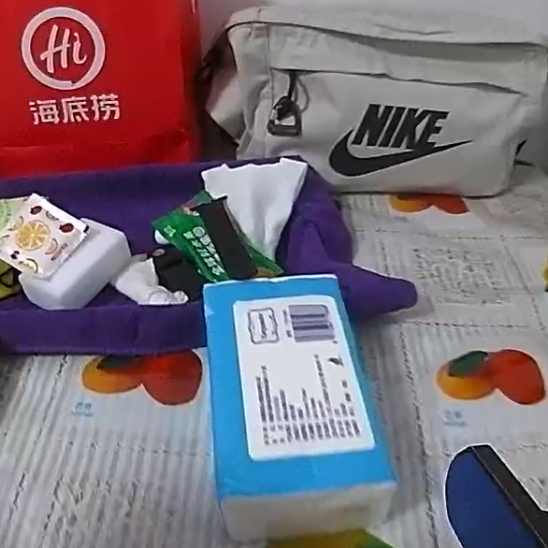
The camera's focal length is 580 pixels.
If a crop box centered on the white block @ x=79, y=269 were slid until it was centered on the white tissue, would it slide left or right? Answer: right
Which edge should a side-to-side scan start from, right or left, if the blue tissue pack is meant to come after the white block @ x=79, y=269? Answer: left
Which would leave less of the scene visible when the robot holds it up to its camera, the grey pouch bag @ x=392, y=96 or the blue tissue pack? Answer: the grey pouch bag
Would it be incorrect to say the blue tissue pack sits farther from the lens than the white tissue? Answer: yes
